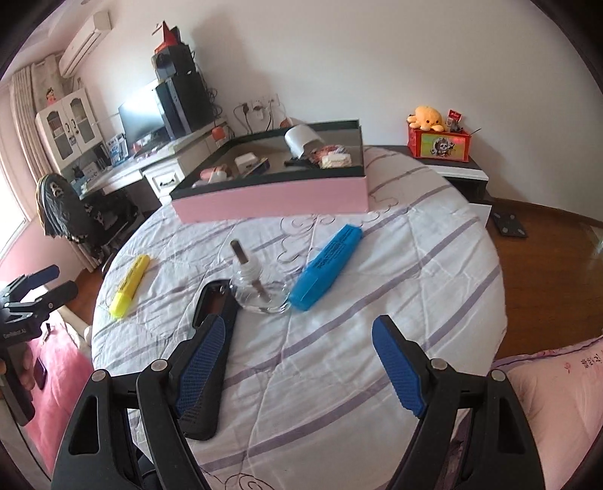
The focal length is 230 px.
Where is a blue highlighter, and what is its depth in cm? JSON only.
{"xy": [321, 273], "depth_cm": 19.3}
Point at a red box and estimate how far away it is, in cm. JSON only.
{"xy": [424, 143], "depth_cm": 93.6}
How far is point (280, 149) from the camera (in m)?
0.45
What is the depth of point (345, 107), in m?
1.09
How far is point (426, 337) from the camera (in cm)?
14.2
